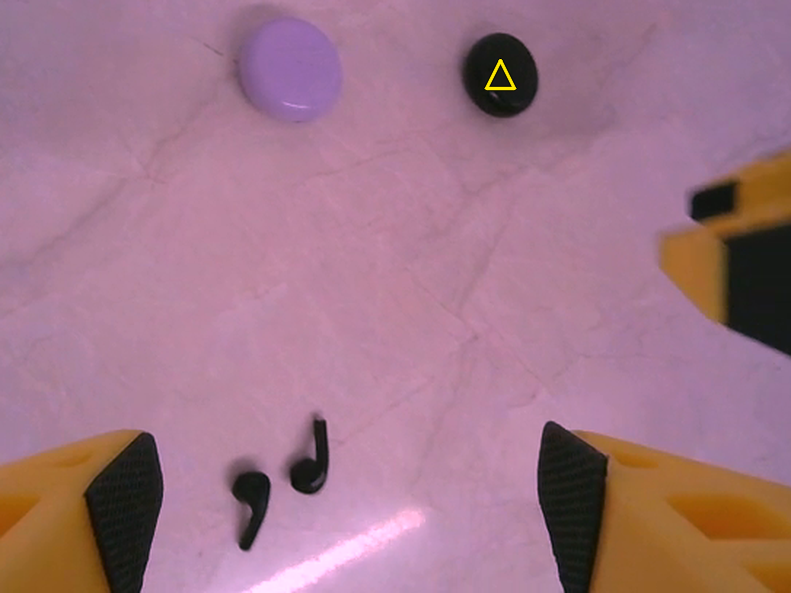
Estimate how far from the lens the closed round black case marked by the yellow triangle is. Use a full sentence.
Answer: In this image, the depth of the closed round black case marked by the yellow triangle is roughly 325mm.
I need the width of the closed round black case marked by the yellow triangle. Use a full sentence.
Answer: Measured across, the closed round black case marked by the yellow triangle comes to 48mm.
